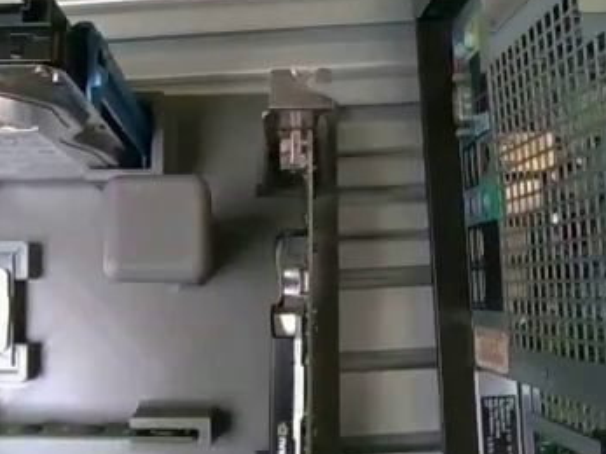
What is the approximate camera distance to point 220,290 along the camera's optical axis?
319 millimetres

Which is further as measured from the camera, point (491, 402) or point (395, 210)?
point (395, 210)

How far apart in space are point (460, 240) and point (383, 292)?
0.144 feet

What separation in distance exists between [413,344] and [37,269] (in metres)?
0.18

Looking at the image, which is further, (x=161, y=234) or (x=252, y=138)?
(x=252, y=138)

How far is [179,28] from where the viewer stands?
13.47 inches

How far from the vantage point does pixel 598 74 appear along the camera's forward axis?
8.03 inches

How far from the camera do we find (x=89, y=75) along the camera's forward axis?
7.68 inches

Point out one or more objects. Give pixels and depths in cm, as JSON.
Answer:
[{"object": "holder", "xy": [82, 343], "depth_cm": 31.1}]

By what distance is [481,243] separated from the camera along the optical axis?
0.31 m

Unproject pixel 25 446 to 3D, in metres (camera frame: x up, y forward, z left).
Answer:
(-0.103, 0.305, 0.130)

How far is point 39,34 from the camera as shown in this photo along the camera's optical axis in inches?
6.91

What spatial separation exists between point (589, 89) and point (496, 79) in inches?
2.88

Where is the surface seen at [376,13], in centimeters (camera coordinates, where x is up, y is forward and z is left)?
(10.5, 35.0, -3.5)

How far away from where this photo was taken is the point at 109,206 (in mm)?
183

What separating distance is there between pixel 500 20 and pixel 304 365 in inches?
5.96

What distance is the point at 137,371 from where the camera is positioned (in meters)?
0.31

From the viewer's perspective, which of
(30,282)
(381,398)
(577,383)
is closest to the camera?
(577,383)
